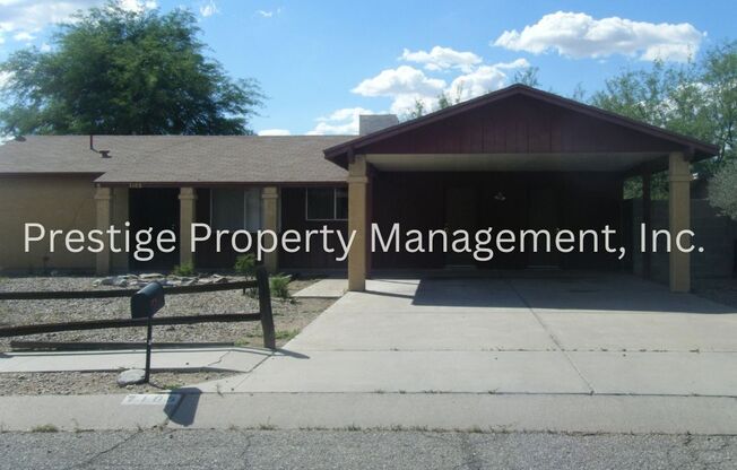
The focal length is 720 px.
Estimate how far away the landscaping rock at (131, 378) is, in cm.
748.0
